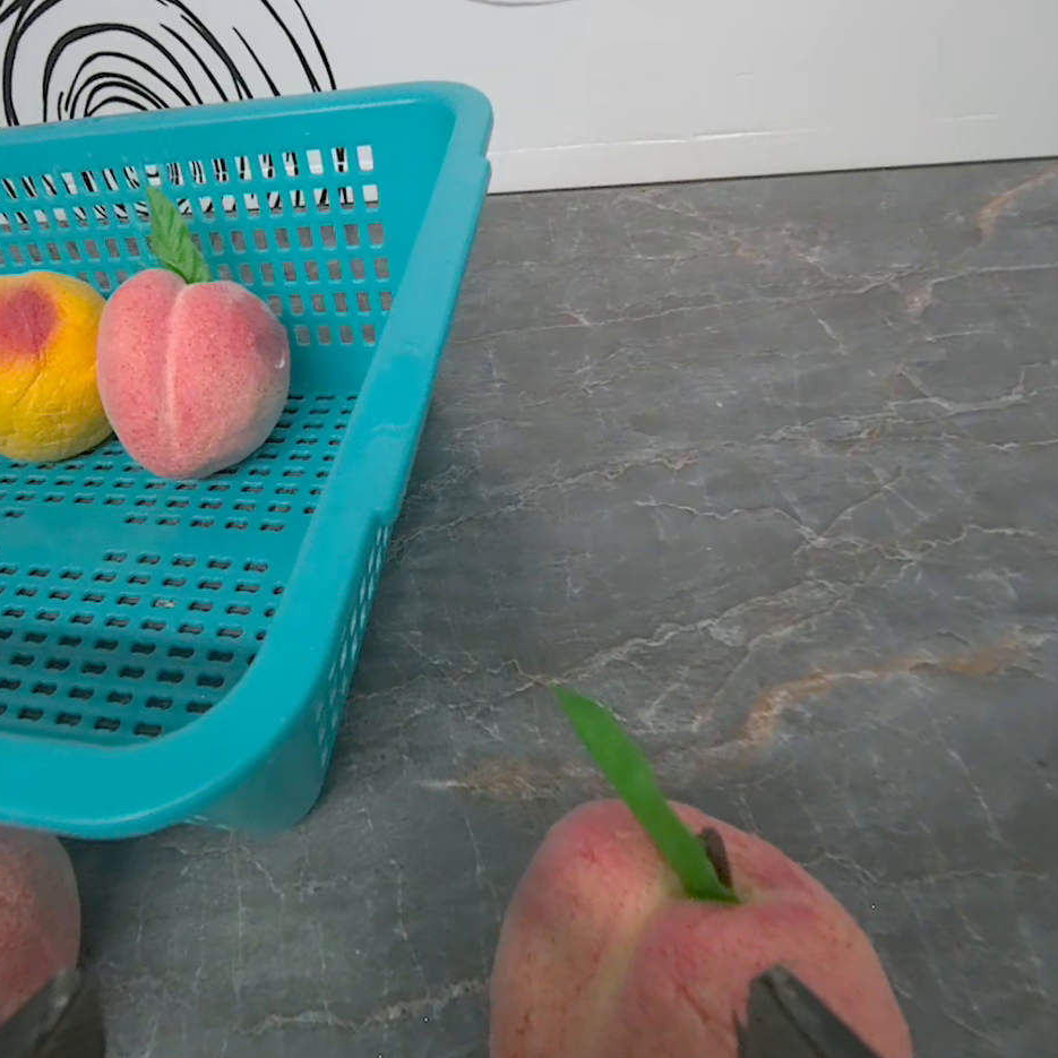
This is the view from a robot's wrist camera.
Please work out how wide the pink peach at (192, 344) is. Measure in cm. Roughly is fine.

7 centimeters

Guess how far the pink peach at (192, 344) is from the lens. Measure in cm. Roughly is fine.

27 centimeters

